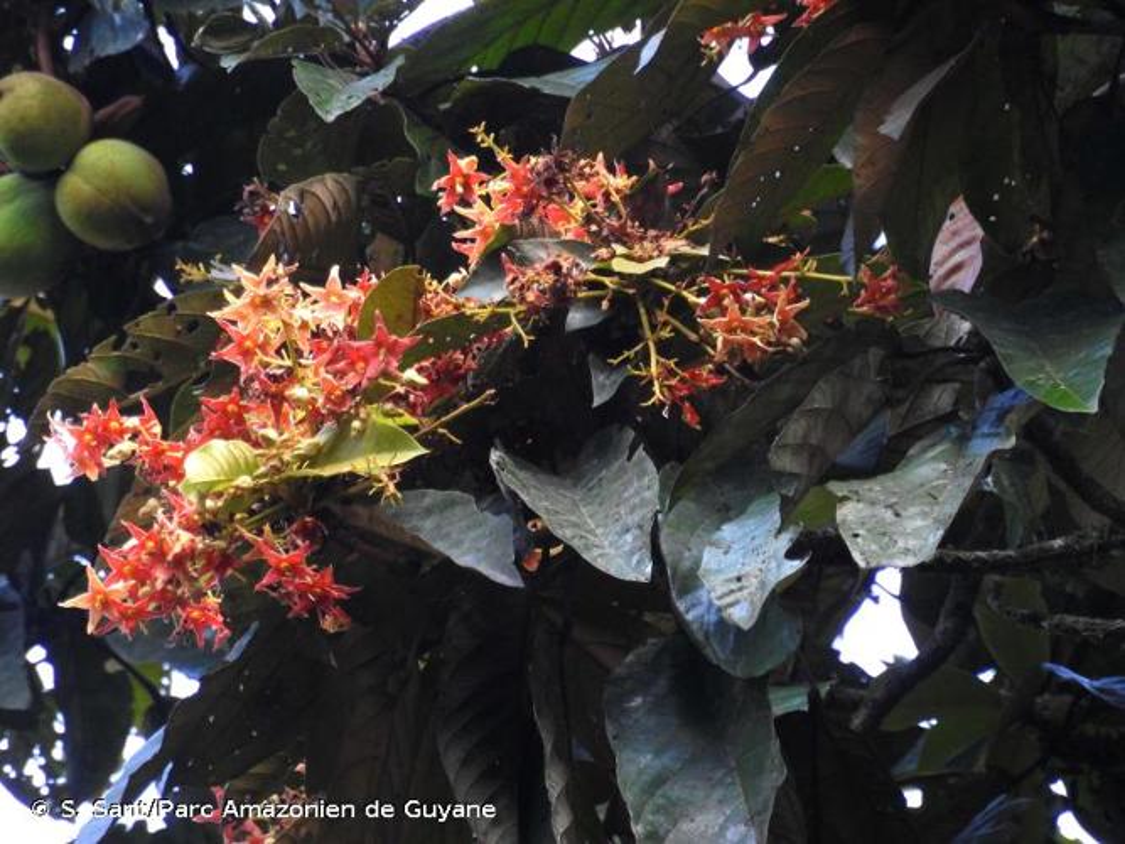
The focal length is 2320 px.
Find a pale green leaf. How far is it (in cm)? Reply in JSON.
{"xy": [594, 502], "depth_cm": 114.3}
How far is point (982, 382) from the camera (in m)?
1.186
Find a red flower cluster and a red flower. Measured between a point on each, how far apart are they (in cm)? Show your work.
Red flower cluster: at (265, 434), depth ≈ 112.4 cm
Red flower: at (363, 357), depth ≈ 112.6 cm
Offset across the image ≈ 6.0 cm
Depth offset = 112.6 − 112.4 = 0.2 cm
Straight-line distance = √(offset across the image² + depth offset²) = √(6.0² + 0.2²) = 6.0 cm
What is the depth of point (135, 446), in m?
1.173
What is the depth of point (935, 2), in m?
1.163
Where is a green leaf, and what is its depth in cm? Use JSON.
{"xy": [795, 135], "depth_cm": 116.3}
